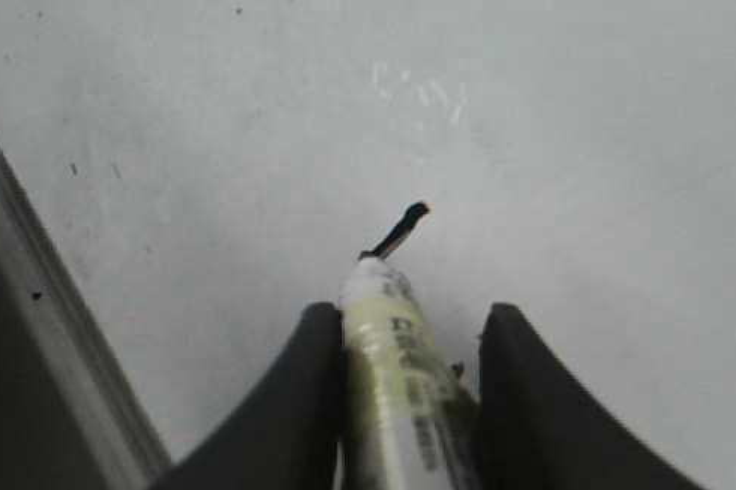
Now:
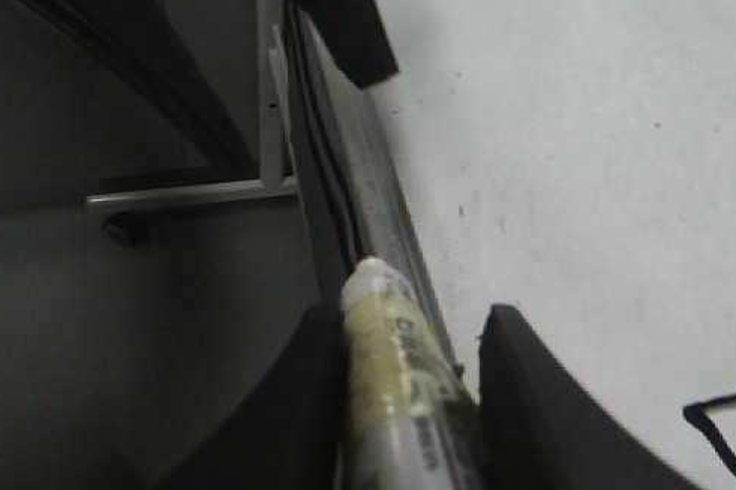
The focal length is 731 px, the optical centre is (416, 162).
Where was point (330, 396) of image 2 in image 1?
on the gripper
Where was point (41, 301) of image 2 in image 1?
out of view
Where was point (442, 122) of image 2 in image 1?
[33, 74]
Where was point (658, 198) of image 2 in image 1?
[257, 89]
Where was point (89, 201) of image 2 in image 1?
out of view
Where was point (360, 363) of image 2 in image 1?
on the gripper
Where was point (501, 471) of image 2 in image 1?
on the gripper
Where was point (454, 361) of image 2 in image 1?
[95, 336]
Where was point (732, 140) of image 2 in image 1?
[305, 5]
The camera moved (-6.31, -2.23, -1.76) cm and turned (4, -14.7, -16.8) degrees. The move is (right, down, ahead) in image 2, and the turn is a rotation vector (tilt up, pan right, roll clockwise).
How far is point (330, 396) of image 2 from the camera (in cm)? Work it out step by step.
Match in image 1: it moves with the camera, so can't triangulate
Depth ≈ 9.2 cm
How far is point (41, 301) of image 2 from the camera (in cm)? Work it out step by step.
Match in image 1: out of view, so can't triangulate
Depth ≈ 125.6 cm
